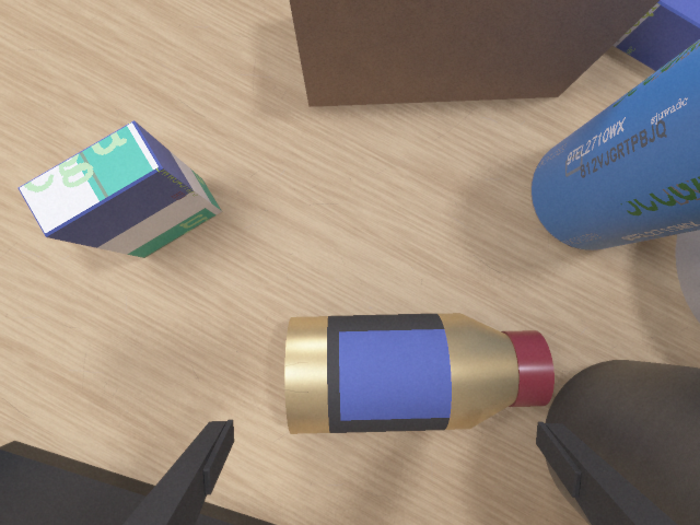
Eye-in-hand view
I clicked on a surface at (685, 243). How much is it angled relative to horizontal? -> 84 deg.
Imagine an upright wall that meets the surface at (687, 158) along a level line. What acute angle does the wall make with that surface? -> 0 deg.
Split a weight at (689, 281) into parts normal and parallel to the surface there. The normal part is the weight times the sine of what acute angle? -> 6 deg.
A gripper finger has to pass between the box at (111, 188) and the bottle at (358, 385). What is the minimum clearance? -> 5.9 centimeters.
